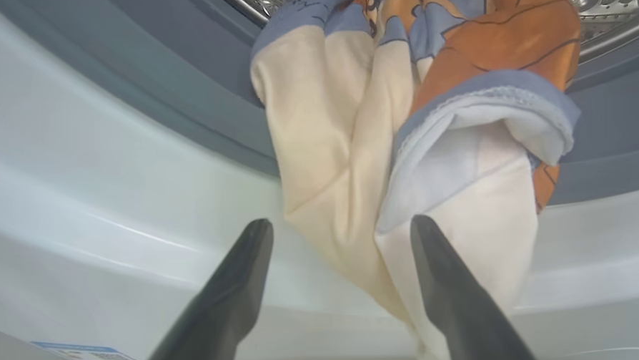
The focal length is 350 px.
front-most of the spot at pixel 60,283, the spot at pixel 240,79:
the spot at pixel 240,79
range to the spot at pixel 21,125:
11 cm
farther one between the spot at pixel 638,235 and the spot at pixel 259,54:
the spot at pixel 638,235
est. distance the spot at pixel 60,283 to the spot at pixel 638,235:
27 cm
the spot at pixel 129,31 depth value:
10 cm
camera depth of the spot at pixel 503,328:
6 cm
